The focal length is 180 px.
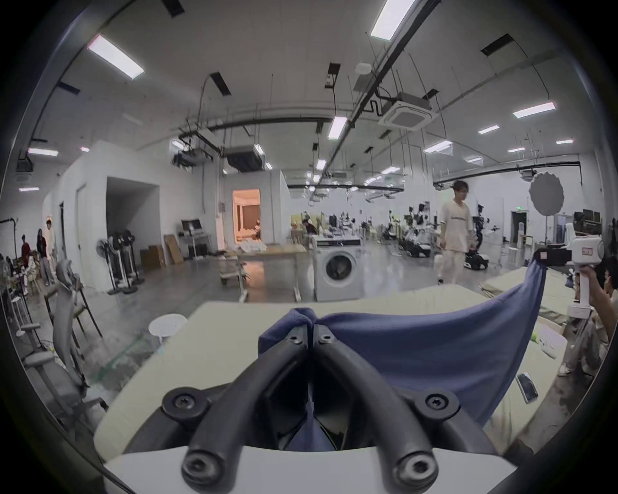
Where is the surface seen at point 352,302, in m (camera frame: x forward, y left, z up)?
(1.139, -0.280, -0.364)

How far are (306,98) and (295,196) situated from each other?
15.639 ft

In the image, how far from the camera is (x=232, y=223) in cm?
695.7

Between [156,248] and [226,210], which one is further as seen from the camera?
[226,210]

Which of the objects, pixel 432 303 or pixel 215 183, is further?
pixel 215 183

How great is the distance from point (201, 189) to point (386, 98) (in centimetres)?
656.3

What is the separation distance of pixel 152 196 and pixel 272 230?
14.964 ft

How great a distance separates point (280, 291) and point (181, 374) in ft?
7.85

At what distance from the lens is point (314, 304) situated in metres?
1.16

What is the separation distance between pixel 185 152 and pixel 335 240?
5897mm

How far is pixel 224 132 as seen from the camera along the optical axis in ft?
18.05

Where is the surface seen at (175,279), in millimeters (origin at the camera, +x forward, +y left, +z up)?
(3229, 2892, -693)

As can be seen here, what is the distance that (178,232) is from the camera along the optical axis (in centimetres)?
492.1

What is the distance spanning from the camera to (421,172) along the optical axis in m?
6.38

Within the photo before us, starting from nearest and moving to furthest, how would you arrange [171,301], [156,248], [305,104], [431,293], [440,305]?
[440,305] → [431,293] → [171,301] → [156,248] → [305,104]

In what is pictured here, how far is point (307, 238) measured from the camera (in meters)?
6.85

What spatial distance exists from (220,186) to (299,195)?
3.91 meters

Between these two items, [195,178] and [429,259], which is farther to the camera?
[195,178]

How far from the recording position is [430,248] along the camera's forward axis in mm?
4591

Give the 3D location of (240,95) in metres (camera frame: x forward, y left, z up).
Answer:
(4.348, 2.280, 5.007)

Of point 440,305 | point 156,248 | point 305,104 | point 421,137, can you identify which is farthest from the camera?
point 421,137

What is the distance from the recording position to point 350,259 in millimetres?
2344

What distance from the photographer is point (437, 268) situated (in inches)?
143.45
